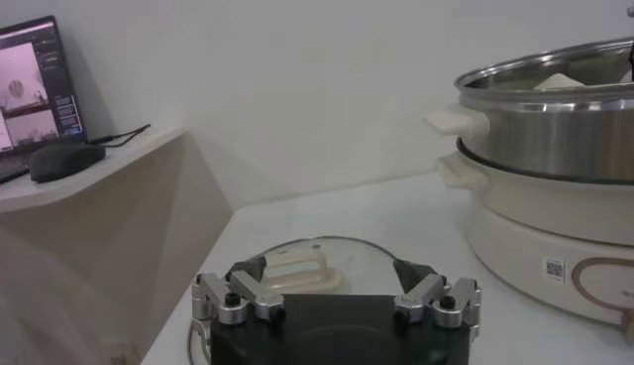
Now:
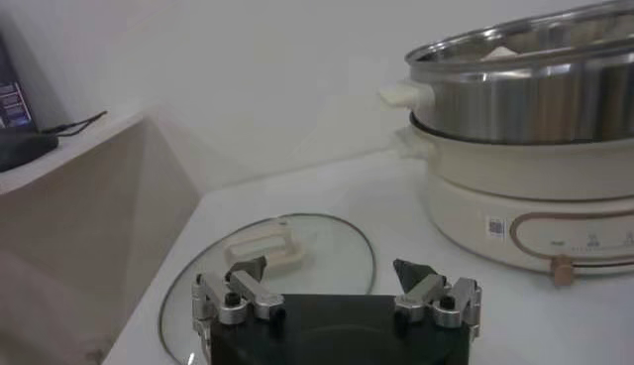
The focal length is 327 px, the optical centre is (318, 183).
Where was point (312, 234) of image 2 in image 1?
[346, 259]
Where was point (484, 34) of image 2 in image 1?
[541, 59]
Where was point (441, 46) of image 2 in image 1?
[492, 70]
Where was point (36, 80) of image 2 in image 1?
[89, 93]
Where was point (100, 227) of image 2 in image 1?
[135, 235]
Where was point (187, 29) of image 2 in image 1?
[232, 48]
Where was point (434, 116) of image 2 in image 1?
[487, 146]
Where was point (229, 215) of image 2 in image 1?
[261, 233]
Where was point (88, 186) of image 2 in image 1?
[127, 195]
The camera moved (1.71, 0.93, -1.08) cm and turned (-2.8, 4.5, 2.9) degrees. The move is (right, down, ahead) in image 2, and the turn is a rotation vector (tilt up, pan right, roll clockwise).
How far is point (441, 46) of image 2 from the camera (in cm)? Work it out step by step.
In image 1: (492, 70)
Lens distortion: small
Corrected for the turn = (492, 70) rotated by (2.8, -4.5, -2.9) degrees = (457, 48)
Parallax in x = 457 - 441 = 16 px
Pixels from centre = 457 - 318 = 139 px
Depth = (focal length * move right - pixels from centre * move ahead) / parallax = (327 * 1.71 - 139 * (-1.08)) / 16 = (559.17 - (-150.12)) / 16 = 709.29 / 16 = 44.3 cm
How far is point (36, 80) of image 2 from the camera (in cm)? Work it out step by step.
In image 1: (89, 93)
Lens distortion: small
Corrected for the turn = (89, 93) rotated by (2.8, -4.5, -2.9) degrees = (39, 83)
Parallax in x = 39 - 36 = 3 px, too small to triangulate
Depth ~ 64.5 cm
